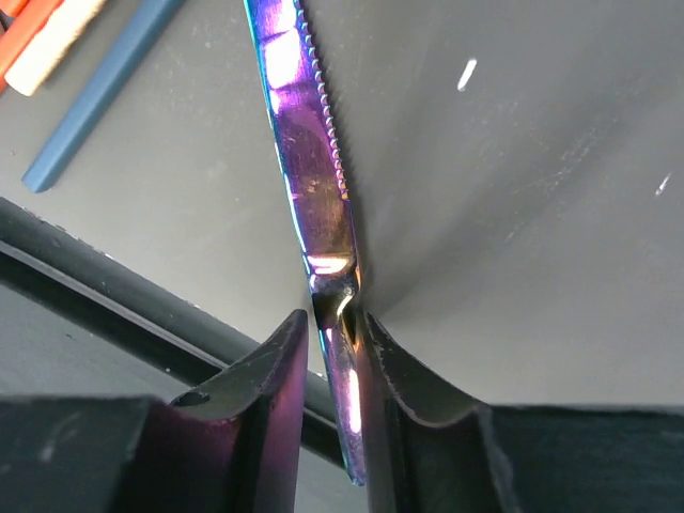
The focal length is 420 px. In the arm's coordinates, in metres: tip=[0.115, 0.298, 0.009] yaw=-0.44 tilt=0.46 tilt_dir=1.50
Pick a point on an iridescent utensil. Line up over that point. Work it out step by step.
Iridescent utensil: pixel (300, 117)
Going straight down, the gripper lands at: (331, 316)
Error right in the image: about -0.008 m
Error up in the image: about 0.068 m
Image right, in the arm's axes = (cos(yaw), sin(yaw)) = (cos(-0.44), sin(-0.44)) = (0.905, -0.426)
Image up, in the arm's axes = (-sin(yaw), cos(yaw)) = (0.426, 0.905)
Move = error right * image right + error up * image up = -0.008 * (0.905, -0.426) + 0.068 * (0.426, 0.905) = (0.022, 0.065) m
Goal = tip + move = (0.115, 0.298) + (0.022, 0.065) = (0.137, 0.363) m
Length of the move = sqrt(0.022^2 + 0.065^2) = 0.069 m
Lined up before moving (within 0.02 m)? 0.069 >= 0.02, so no
